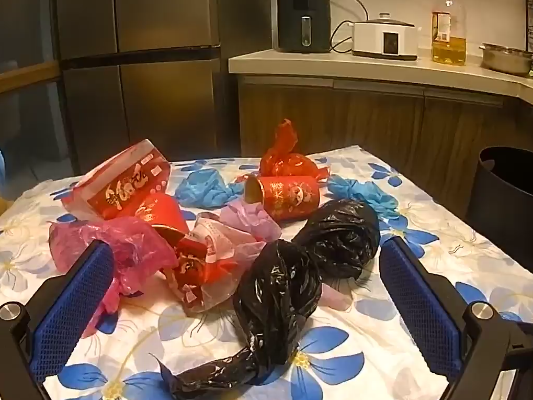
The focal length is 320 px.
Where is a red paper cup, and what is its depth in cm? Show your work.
Pixel: (288, 198)
Endpoints: (244, 197), (319, 198)
Size in the image = sqrt((319 - 244)^2 + (198 - 197)^2) = 75 px
Actual size: about 9.5 cm
Depth = focal length * actual size / size in the image = 320 * 9.5 / 75 = 40.5 cm
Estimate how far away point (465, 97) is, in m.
0.822
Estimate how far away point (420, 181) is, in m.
0.965
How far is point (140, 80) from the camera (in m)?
1.029
